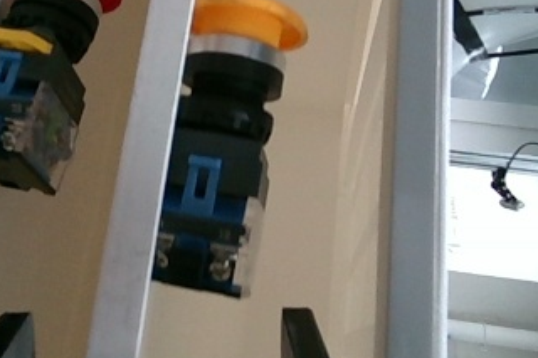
Prompt: sideways move needed to align with the red-capped button near (x=37, y=89), in meters? Digits only. Use signs: + is right.
Response: -0.037

Prompt: Tell me the sideways distance I'd have to cover to line up with the white divider near (x=143, y=189). Measure in meters. Digits only. Use signs: + is right.
Response: -0.003

Prompt: Guess how far the red-capped button near (x=37, y=89) is from the lens. Measure in meters. Digits only.
Response: 0.191

